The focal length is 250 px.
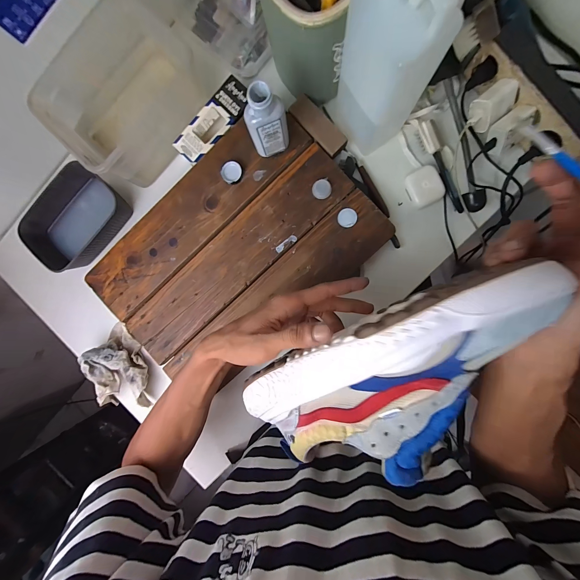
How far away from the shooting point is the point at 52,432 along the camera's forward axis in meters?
1.348

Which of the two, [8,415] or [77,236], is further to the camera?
[8,415]

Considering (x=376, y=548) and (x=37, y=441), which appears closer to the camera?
(x=376, y=548)

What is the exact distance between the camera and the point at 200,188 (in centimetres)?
38.7

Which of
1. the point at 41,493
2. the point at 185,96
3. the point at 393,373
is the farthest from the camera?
the point at 41,493

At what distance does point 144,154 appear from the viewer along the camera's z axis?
0.386 m

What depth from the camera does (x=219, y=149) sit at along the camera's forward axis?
38.3 centimetres

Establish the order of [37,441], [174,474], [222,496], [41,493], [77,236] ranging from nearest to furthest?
[222,496] < [174,474] < [77,236] < [41,493] < [37,441]

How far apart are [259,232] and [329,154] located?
0.501 feet

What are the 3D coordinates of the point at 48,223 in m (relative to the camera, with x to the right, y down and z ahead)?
(-0.423, -0.117, 0.441)

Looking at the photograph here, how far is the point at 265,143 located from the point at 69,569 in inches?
18.49

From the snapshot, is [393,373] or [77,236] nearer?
[393,373]

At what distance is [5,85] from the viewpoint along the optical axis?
0.331 meters

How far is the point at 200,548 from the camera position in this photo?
8.67 inches

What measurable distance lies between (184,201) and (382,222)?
0.299 meters

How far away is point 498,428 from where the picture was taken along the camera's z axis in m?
0.249

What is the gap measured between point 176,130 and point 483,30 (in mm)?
443

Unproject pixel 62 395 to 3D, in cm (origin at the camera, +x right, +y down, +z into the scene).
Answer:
(-97.5, 45.2, 108.0)

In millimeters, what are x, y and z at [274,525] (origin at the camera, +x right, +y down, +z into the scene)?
(-14, 213, 228)

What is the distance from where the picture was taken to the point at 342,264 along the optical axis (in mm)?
379

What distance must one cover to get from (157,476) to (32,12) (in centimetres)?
59.0

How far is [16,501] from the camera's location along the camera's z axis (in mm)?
797

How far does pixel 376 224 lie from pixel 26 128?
1.763ft
